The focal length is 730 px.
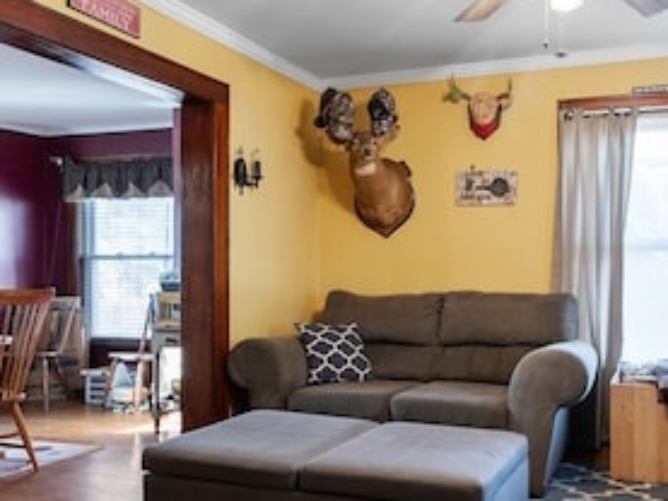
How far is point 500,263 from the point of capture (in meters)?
4.47

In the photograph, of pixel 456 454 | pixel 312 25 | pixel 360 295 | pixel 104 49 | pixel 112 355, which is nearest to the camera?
pixel 456 454

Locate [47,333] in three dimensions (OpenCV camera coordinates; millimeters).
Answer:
(-2356, 701, 6585)

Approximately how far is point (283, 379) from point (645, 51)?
8.99ft

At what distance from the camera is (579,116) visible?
13.7 ft

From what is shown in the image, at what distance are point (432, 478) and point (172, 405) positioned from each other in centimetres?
380

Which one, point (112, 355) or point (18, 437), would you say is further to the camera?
point (112, 355)

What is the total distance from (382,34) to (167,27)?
1120 mm

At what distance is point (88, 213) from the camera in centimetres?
704

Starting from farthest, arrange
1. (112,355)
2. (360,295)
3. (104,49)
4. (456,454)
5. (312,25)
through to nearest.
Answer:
(112,355), (360,295), (312,25), (104,49), (456,454)

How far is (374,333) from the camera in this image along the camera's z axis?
174 inches

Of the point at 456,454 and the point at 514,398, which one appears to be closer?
the point at 456,454

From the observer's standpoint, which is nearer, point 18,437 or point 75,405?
point 18,437

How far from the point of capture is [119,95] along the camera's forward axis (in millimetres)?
5582

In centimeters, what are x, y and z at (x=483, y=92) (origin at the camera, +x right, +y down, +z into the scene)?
(94, -99, 449)

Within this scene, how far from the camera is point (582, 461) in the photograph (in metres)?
3.92

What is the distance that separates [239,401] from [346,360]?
0.61m

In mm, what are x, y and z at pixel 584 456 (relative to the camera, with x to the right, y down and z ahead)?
(1422, 1168, 3972)

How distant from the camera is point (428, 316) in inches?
171

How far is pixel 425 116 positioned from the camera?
470 centimetres

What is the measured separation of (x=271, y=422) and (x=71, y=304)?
4122mm

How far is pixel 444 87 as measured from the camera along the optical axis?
464cm

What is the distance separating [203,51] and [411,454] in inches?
95.9
